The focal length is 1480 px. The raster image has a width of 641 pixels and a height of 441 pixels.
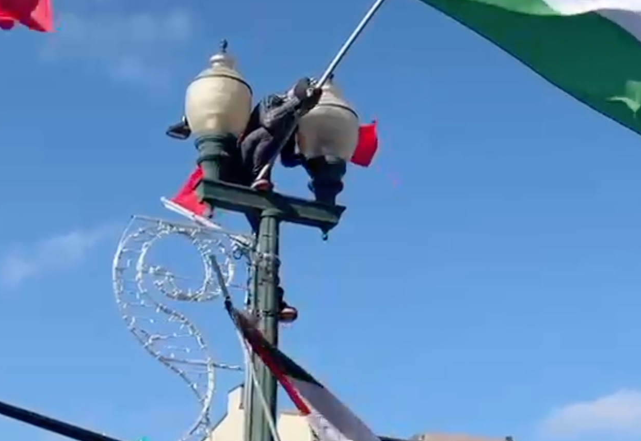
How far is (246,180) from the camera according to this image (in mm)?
8983

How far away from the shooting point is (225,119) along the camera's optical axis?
8786 millimetres

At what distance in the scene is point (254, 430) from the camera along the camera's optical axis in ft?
27.3

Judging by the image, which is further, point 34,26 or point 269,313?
point 34,26

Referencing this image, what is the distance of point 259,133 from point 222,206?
50 cm

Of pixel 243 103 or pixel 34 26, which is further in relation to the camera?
pixel 34 26

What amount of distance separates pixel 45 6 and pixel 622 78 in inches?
169

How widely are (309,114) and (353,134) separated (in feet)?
1.14

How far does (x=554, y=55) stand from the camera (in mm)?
9468

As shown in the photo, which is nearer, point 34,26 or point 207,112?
point 207,112

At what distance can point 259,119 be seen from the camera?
893 centimetres

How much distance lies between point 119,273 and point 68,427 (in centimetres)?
105

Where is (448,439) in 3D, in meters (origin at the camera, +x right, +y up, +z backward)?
(3.15, -5.39, -36.50)

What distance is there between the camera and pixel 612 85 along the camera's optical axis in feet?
31.1

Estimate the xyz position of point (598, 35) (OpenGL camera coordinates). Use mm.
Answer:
(1811, 1209, -9535)

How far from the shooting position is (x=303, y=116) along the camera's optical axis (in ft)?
29.2

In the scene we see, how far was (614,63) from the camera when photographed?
9.54 metres

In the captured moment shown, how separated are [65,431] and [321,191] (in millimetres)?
2039

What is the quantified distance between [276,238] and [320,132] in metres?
0.72

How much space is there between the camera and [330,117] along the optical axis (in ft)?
29.5

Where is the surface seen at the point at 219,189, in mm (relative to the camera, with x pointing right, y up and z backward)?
(-587, 181, -8658)
